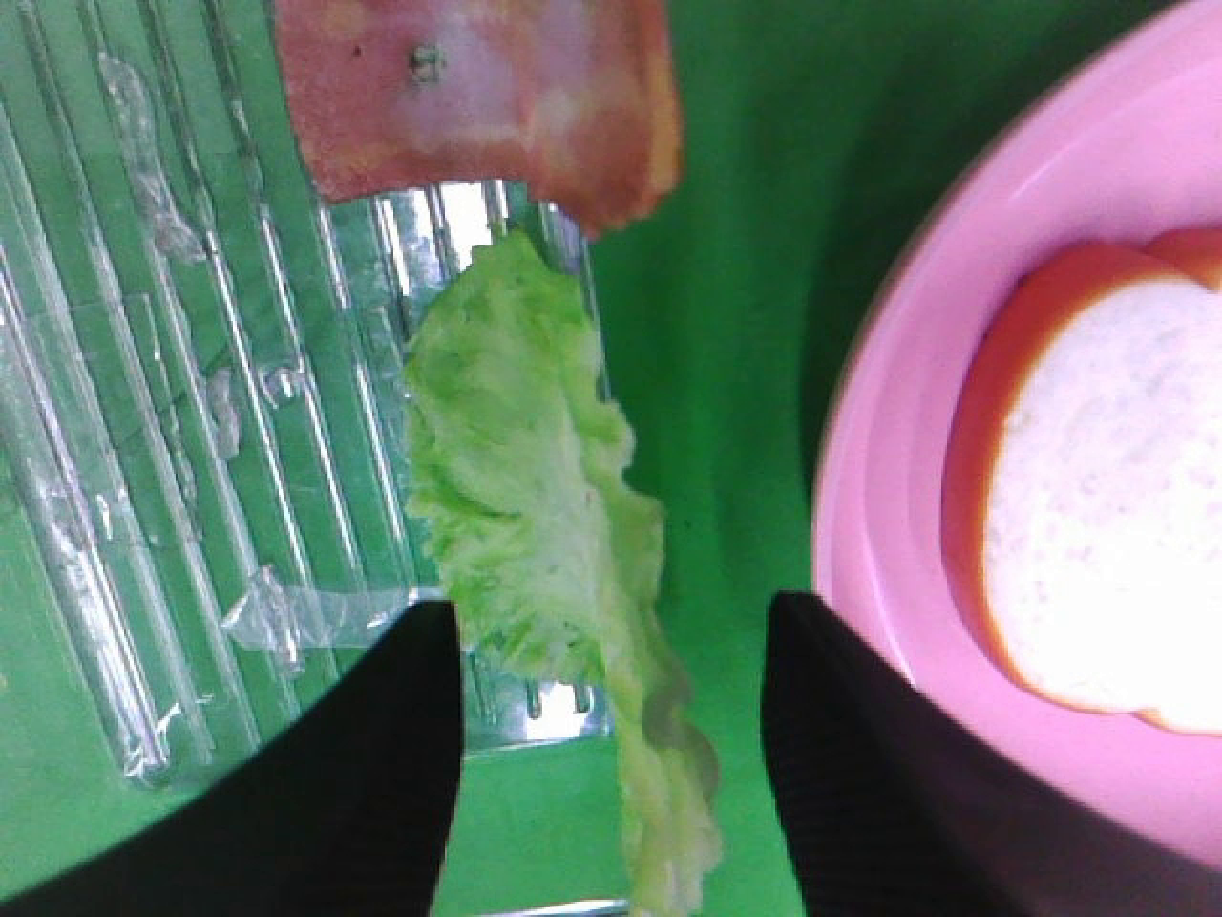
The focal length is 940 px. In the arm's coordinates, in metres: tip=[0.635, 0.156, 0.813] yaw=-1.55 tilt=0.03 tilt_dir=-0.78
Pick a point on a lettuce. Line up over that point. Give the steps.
Lettuce: at (545, 545)
Going straight down, the gripper lands at: (606, 664)
Gap right in the picture ≈ -0.009 m
Gap up in the picture ≈ -0.021 m (as if seen from straight overhead; perspective puts the point's pixel above the landing spot)
Picture right, in the arm's axes = (cos(yaw), sin(yaw)) = (cos(-1.55), sin(-1.55)) = (0.021, -1.000)
Picture up, in the arm's axes = (-sin(yaw), cos(yaw)) = (1.000, 0.021)
Move = gap right × picture right + gap up × picture up = -0.009 × (0.021, -1.000) + (-0.021) × (1.000, 0.021) = (-0.021, 0.009) m
Target = tip + move = (0.635, 0.156) + (-0.021, 0.009) = (0.614, 0.165) m
Distance to move = √((-0.021)² + 0.009²) = 0.023 m
Lined up already (within 0.02 m)? 0.023 ≥ 0.02, so no
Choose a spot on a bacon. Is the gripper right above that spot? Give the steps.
Bacon: at (426, 115)
Going straight down, the gripper lands at: (606, 664)
Gap right in the picture ≈ -0.032 m
Gap up in the picture ≈ 0.064 m
Picture right, in the arm's axes = (cos(yaw), sin(yaw)) = (cos(-1.55), sin(-1.55)) = (0.021, -1.000)
Picture up, in the arm's axes = (-sin(yaw), cos(yaw)) = (1.000, 0.021)
Move = gap right × picture right + gap up × picture up = -0.032 × (0.021, -1.000) + 0.064 × (1.000, 0.021) = (0.063, 0.033) m
Target = tip + move = (0.635, 0.156) + (0.063, 0.033) = (0.698, 0.189) m
Distance to move = √(0.063² + 0.033²) = 0.071 m
Lined up (within 0.02 m)? 0.071 ≥ 0.02, so no
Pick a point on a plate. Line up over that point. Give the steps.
Plate: at (1114, 161)
Going straight down, the gripper lands at: (606, 664)
Gap right in the picture ≈ 0.093 m
Gap up in the picture ≈ 0.058 m
Picture right, in the arm's axes = (cos(yaw), sin(yaw)) = (cos(-1.55), sin(-1.55)) = (0.021, -1.000)
Picture up, in the arm's axes = (-sin(yaw), cos(yaw)) = (1.000, 0.021)
Move = gap right × picture right + gap up × picture up = 0.093 × (0.021, -1.000) + 0.058 × (1.000, 0.021) = (0.060, -0.092) m
Target = tip + move = (0.635, 0.156) + (0.060, -0.092) = (0.695, 0.064) m
Distance to move = √(0.060² + (-0.092)²) = 0.110 m
Lined up already (within 0.02 m)? 0.110 ≥ 0.02, so no
